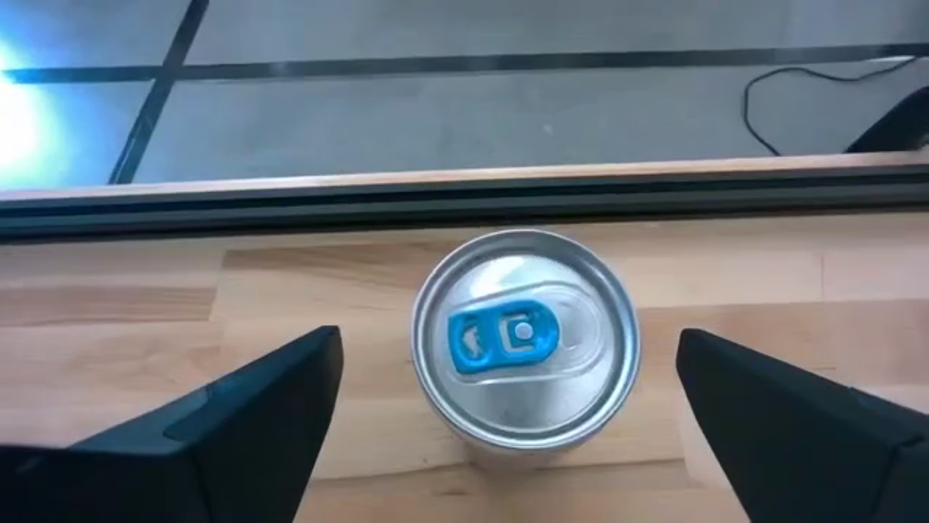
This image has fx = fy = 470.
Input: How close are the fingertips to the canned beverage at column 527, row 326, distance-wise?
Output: About 0.006 metres.
